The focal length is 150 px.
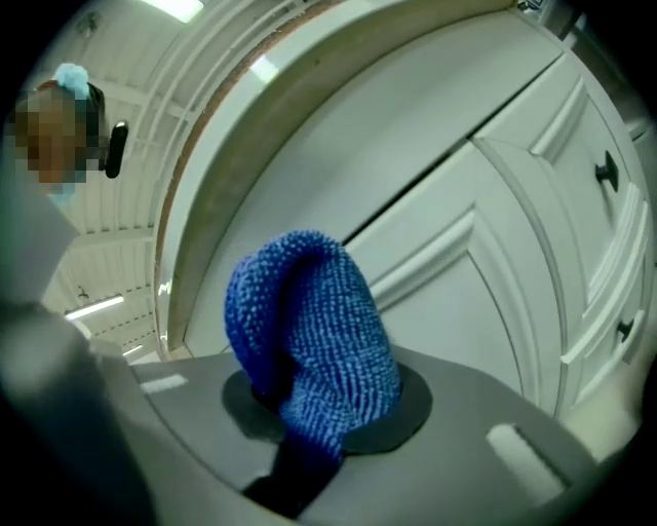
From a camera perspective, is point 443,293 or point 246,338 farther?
point 443,293

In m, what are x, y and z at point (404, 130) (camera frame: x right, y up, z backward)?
(0.047, 0.081, -0.075)

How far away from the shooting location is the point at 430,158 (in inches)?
2.91

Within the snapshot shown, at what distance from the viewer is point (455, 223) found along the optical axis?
7.5 cm

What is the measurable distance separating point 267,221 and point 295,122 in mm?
79

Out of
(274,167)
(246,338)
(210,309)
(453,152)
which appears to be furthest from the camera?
(210,309)

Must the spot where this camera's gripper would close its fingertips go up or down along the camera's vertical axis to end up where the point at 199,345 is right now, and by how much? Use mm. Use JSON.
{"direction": "down", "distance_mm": 124}

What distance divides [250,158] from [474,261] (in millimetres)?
166

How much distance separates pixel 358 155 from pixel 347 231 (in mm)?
51

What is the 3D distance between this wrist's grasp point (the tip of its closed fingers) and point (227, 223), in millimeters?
131

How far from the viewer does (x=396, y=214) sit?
8.7 cm

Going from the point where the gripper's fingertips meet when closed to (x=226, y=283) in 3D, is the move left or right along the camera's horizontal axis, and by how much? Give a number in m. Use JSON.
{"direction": "left", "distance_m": 0.112}

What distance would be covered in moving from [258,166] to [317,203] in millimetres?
58

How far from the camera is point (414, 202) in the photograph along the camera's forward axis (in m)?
0.082

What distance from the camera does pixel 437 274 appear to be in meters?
0.085

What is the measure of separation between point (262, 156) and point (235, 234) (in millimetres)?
77

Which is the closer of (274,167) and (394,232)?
(394,232)

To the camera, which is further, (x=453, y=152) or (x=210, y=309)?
(x=210, y=309)

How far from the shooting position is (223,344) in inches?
7.52

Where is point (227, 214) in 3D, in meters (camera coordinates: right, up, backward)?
(-0.095, 0.042, -0.123)

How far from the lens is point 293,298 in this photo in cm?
5.8

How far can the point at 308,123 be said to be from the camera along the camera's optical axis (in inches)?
3.71

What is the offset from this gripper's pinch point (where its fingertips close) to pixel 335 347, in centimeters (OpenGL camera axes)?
(0.9, 2.2, 5.6)

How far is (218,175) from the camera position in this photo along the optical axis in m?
0.087

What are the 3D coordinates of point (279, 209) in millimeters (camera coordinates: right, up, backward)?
(-40, 40, -115)

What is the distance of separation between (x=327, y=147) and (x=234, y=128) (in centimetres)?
6.2

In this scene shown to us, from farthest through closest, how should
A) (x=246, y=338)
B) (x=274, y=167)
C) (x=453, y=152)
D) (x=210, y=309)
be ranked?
(x=210, y=309)
(x=274, y=167)
(x=453, y=152)
(x=246, y=338)
